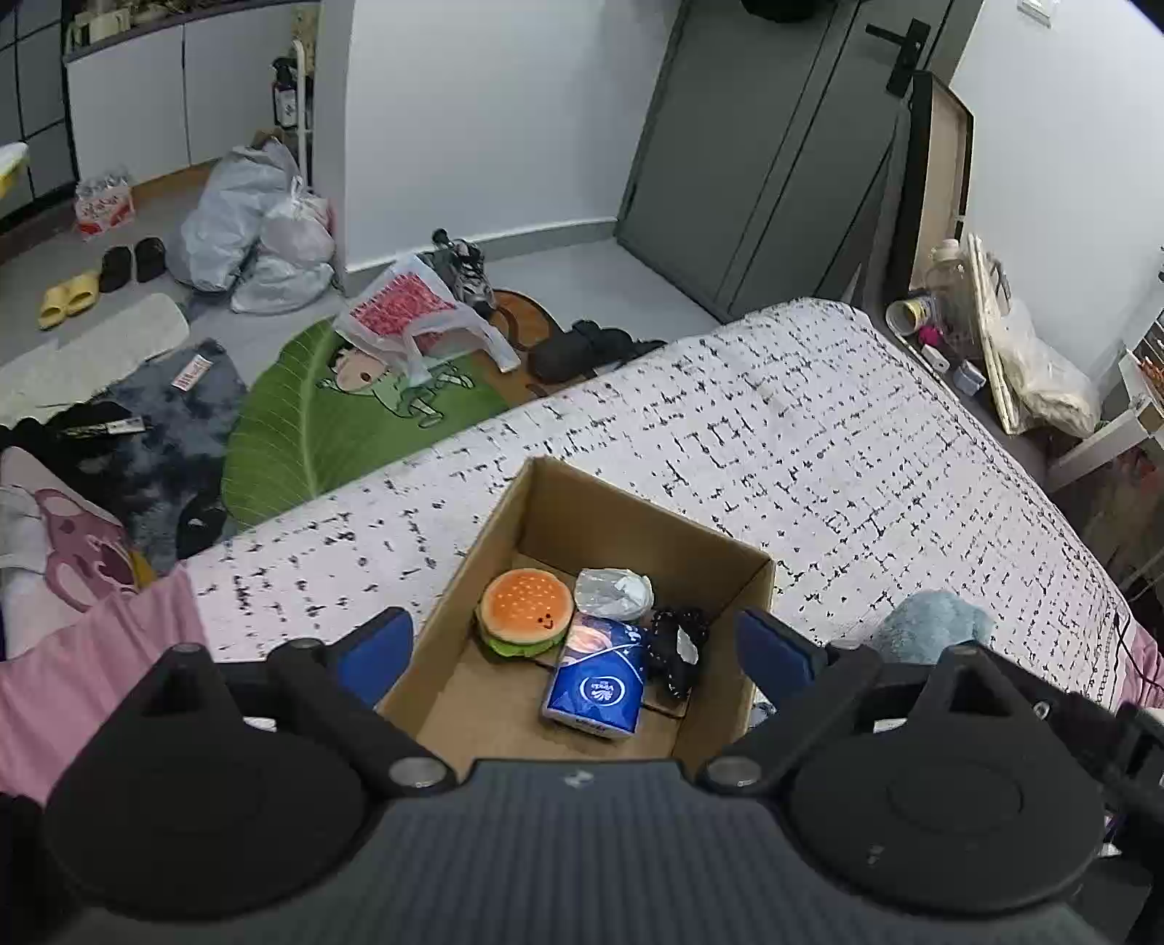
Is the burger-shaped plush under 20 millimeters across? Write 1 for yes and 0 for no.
0
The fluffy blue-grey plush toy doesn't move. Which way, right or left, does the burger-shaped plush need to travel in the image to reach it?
Right
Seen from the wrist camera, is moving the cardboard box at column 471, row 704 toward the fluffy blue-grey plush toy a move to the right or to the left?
Right
